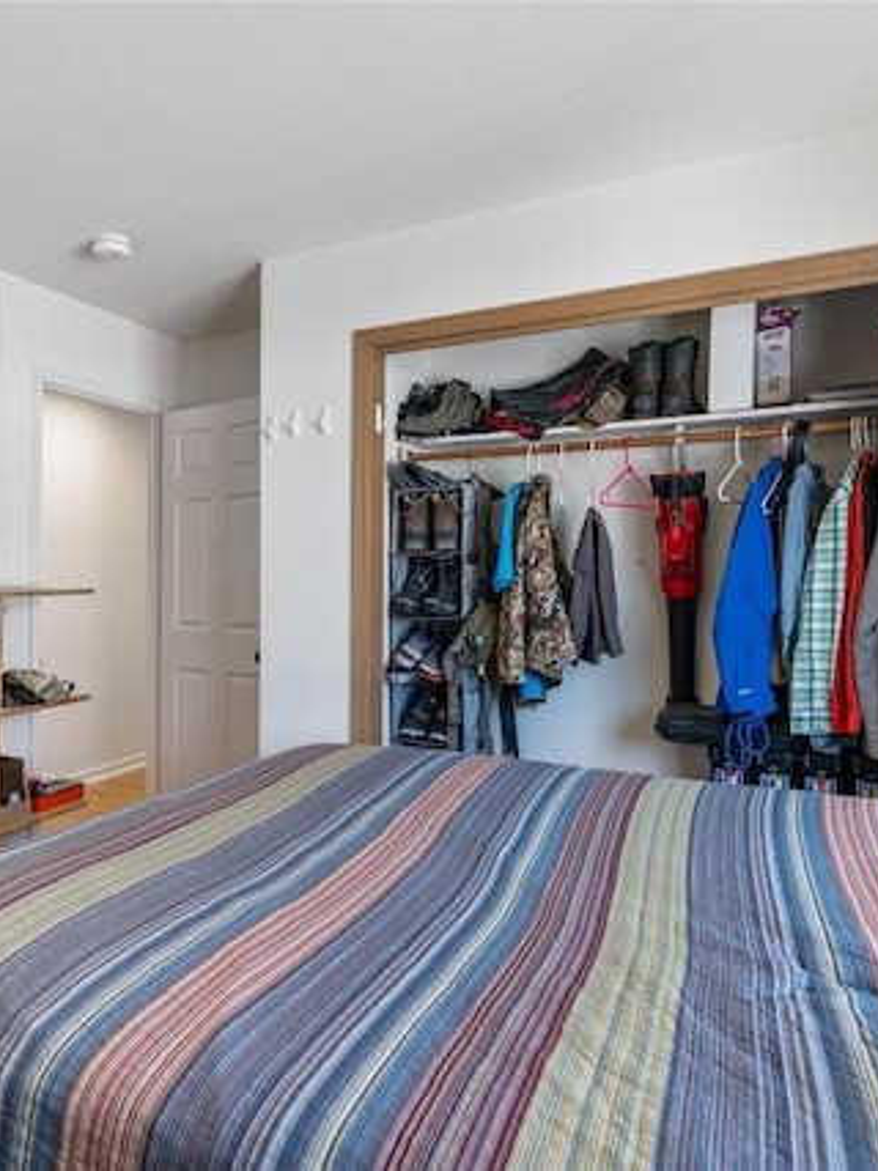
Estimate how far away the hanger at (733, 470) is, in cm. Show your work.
Edges: (741, 428), (719, 502)
Real size ≈ 27.1 cm
Size in the image = √((741 - 719)² + (502 - 428)²) = 77 px
Focal length ≈ 780 px
Depth = focal length · real size / size in the image = 780 · 27.1 / 77 = 274.5 cm
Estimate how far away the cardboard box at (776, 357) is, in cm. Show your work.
Edges: (778, 309), (776, 405)
Real size ≈ 31.3 cm
Size in the image = √((778 - 776)² + (405 - 309)²) = 96 px
Depth = focal length · real size / size in the image = 780 · 31.3 / 96 = 254.3 cm
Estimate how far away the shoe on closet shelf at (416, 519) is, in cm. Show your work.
Edges: (416, 494), (416, 552)
Real size ≈ 21.9 cm
Size in the image = 552 - 494 = 58 px
Depth = focal length · real size / size in the image = 780 · 21.9 / 58 = 294.5 cm
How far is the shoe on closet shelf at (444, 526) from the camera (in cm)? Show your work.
Edges: (447, 492), (447, 553)
Real size ≈ 22.9 cm
Size in the image = 553 - 492 = 61 px
Depth = focal length · real size / size in the image = 780 · 22.9 / 61 = 292.8 cm
